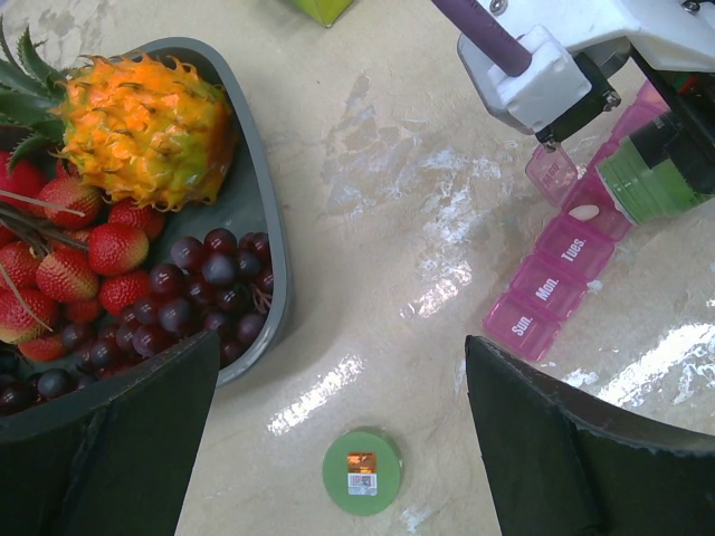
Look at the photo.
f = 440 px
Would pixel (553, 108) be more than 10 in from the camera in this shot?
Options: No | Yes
No
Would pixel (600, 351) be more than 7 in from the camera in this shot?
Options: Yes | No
Yes
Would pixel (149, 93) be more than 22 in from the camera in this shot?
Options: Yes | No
No
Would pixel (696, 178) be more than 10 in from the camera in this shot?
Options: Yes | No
No
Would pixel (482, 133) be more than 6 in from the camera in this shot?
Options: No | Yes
Yes
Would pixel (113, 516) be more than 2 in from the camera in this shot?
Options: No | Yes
Yes
